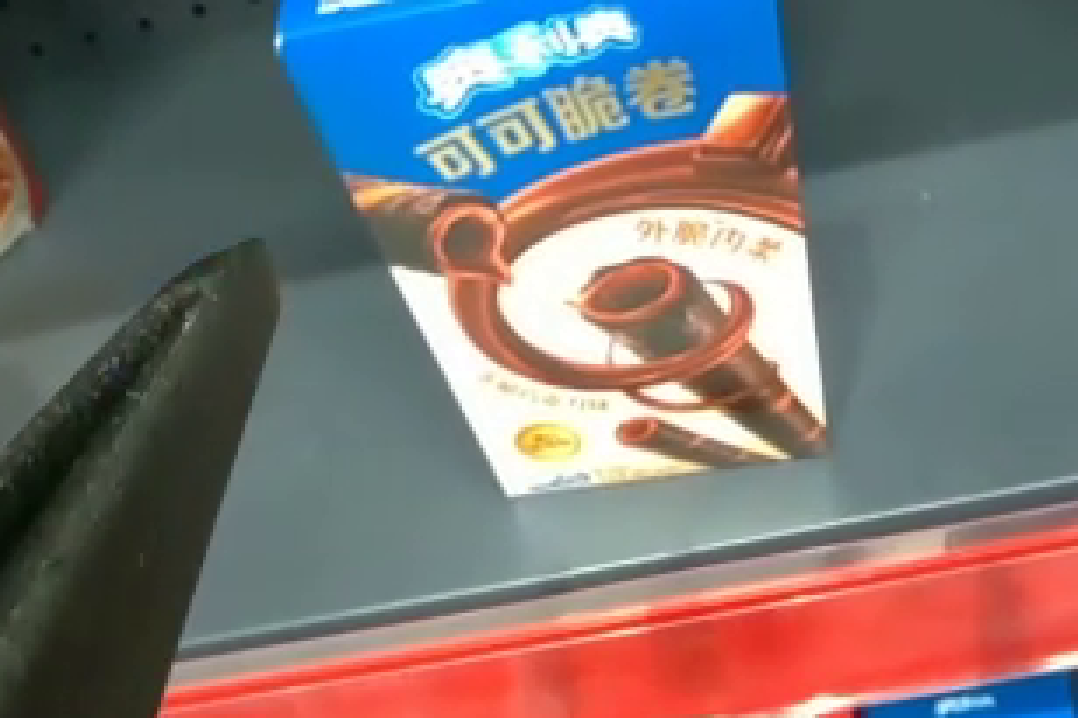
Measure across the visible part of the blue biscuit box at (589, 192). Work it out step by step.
Physical span ≈ 8.3 cm
Endpoints: (374, 234), (794, 154)
Span in pixels = √((794 − 374)² + (234 − 154)²) = 428 px
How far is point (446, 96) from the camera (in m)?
0.205
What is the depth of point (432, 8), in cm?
19.4
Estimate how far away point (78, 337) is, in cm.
38.5
